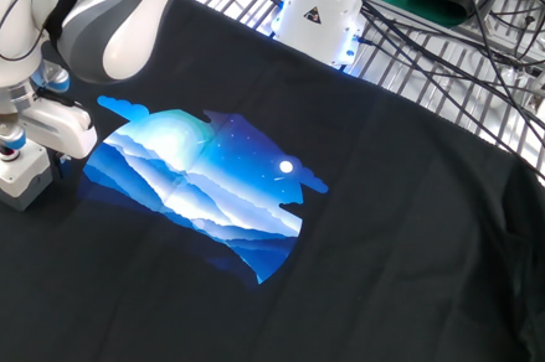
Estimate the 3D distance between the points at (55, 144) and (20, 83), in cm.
10.5
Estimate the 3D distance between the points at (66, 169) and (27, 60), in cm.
22.4
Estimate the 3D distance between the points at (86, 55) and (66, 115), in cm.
13.0
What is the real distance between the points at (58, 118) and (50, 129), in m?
0.029
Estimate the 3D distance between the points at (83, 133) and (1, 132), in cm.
16.0
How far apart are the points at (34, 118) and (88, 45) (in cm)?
16.4
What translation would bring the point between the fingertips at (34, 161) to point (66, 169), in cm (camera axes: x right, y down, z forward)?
4.9, 1.0, -1.1
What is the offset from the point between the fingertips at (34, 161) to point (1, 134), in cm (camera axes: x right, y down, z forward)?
-3.3, -3.9, -3.3
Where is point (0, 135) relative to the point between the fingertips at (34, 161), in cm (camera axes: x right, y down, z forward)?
-3.4, -3.7, -3.4
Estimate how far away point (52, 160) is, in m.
0.750
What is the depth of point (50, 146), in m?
0.701
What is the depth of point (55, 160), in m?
0.747
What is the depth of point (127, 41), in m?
0.554
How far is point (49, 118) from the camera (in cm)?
65.2
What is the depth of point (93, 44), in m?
0.543
